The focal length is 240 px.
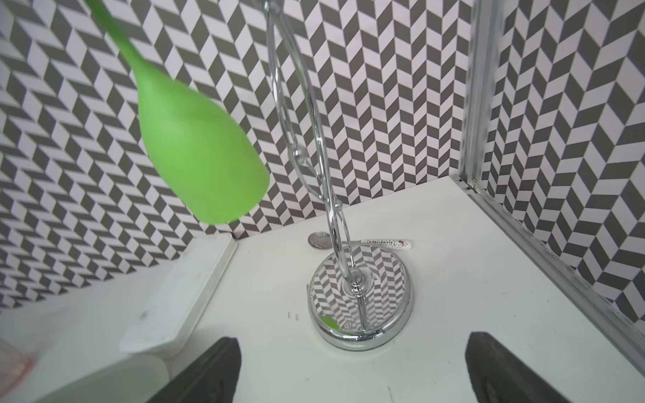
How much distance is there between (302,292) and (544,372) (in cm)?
28.1

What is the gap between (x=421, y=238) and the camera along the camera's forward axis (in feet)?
1.263

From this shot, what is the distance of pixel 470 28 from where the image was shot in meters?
0.365

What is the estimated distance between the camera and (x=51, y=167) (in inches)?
15.46

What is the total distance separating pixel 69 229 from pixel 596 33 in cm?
82.2

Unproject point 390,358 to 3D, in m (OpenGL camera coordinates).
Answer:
(0.078, -0.166, -0.267)

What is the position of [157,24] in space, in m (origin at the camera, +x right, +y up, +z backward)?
(-0.222, 0.222, -0.327)

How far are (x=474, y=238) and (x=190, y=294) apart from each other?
0.457m

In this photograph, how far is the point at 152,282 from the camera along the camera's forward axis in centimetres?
44.7

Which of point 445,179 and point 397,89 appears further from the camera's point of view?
point 445,179

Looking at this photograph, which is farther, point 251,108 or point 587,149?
point 251,108

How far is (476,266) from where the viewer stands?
0.328 meters

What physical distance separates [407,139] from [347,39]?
0.197 m

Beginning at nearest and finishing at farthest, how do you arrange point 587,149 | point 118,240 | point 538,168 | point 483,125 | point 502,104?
point 587,149 < point 538,168 < point 502,104 < point 483,125 < point 118,240

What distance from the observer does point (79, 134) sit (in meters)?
0.371

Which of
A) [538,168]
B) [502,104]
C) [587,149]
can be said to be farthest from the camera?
[502,104]

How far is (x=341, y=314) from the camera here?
11.86 inches

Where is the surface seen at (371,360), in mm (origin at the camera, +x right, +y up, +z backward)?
(56, -170, -270)

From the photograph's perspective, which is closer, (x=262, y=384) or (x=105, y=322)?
(x=262, y=384)

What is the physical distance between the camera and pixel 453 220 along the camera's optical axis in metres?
0.398

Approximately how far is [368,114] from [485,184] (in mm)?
286

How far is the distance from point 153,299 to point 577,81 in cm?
64.5

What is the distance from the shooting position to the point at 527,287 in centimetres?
29.4
